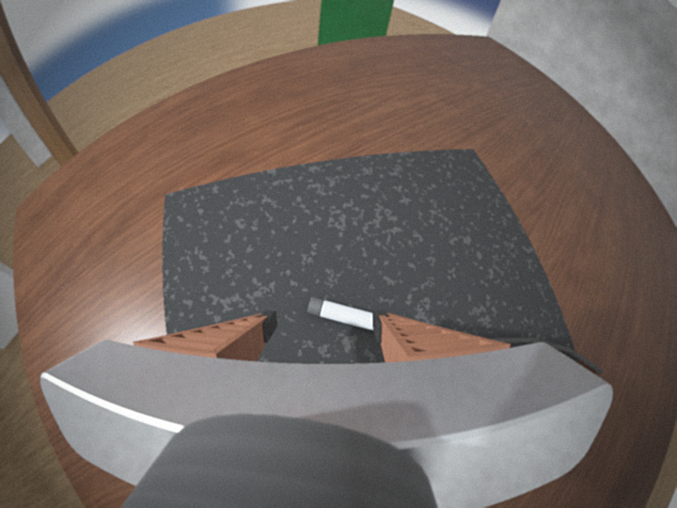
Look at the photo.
farther object (the spot at pixel (x=618, y=259) | the marker @ (x=340, y=313)): the spot at pixel (x=618, y=259)
nearest pick (the spot at pixel (x=535, y=129), the spot at pixel (x=434, y=193)): the spot at pixel (x=434, y=193)
estimated depth of the spot at pixel (x=556, y=128): 44.5 cm
Euclidean the marker @ (x=340, y=313)–the spot at pixel (x=192, y=280): 13.3 cm
depth to the spot at pixel (x=192, y=280): 21.7 cm
the spot at pixel (x=583, y=355) camera distance: 22.1 cm
the spot at pixel (x=583, y=355) → the spot at pixel (x=37, y=325) length: 64.2 cm
depth at the spot at pixel (x=37, y=325): 16.5 cm
